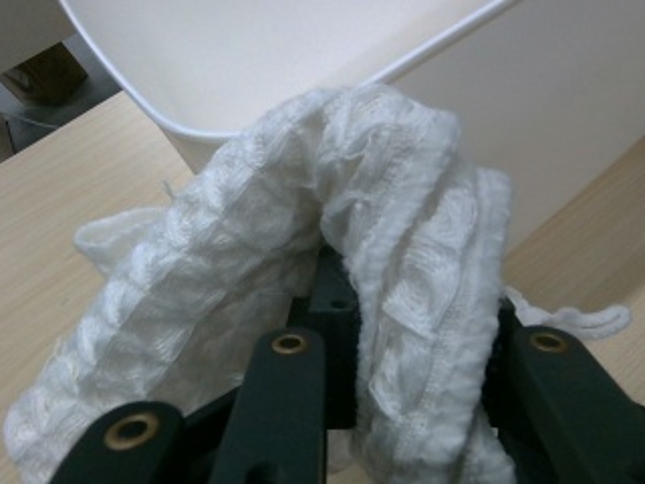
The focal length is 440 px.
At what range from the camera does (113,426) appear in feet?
0.201

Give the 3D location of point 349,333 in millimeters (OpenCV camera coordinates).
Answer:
(5, 17, 79)

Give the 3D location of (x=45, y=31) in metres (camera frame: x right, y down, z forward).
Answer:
(-0.816, -0.624, 1.356)

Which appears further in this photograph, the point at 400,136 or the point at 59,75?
the point at 59,75

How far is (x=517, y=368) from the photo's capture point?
0.068 meters

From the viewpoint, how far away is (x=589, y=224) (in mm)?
217

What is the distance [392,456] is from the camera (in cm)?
7.0

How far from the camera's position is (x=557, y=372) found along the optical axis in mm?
63

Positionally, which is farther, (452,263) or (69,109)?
(69,109)

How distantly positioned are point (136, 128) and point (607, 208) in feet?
1.182

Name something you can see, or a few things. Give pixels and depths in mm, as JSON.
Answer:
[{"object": "white knitted cloth", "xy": [363, 263], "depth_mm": 80}]

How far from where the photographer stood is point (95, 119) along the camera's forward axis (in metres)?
0.413

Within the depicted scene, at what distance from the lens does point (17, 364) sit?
27.5 centimetres

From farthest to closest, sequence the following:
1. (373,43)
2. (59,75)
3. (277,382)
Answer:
(59,75) → (373,43) → (277,382)

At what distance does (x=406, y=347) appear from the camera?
7.2 centimetres

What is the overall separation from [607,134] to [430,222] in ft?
0.600

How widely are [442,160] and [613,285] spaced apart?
0.172 m
